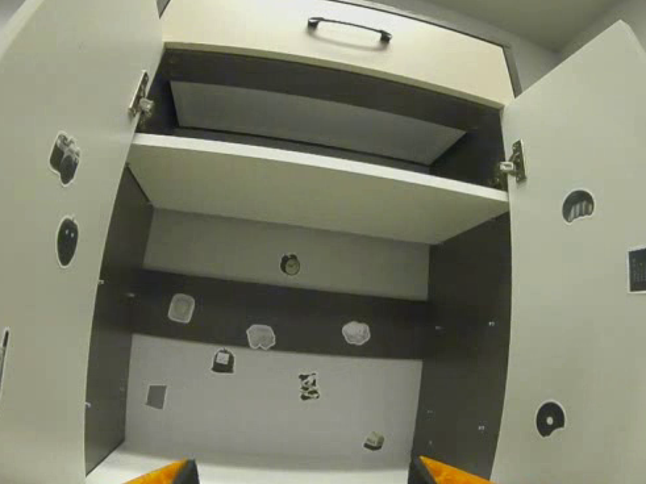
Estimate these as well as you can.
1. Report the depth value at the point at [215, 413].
approx. 668 mm
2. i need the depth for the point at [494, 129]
approx. 573 mm
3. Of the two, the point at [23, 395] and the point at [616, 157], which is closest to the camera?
the point at [23, 395]
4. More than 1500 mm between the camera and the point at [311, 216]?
no
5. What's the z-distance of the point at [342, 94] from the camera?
approx. 578 mm
